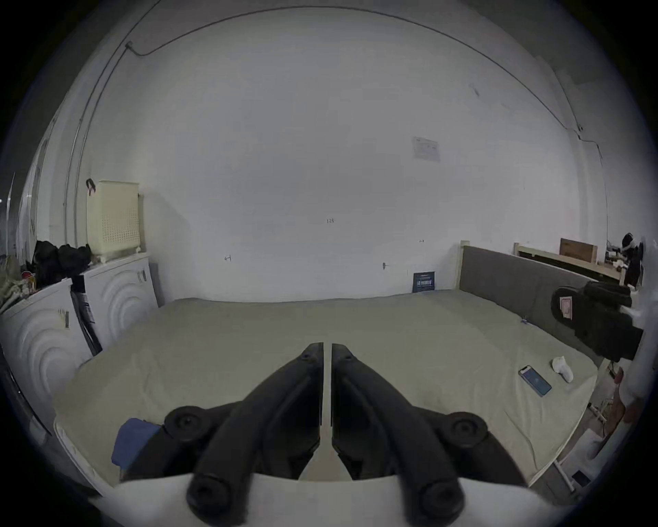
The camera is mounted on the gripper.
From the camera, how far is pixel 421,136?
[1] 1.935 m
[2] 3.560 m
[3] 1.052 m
[3] 1.052 m
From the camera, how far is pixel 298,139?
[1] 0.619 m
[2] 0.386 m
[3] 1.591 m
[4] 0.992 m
[4] 0.992 m
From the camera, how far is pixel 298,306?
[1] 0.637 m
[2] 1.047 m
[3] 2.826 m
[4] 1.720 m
[2] 1.047 m
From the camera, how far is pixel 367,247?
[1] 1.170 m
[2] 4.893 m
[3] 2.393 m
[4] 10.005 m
[1] 1.170 m
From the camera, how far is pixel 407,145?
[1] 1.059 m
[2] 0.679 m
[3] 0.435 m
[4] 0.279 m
[1] 1.059 m
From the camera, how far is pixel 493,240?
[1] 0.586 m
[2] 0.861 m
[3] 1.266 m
[3] 1.266 m
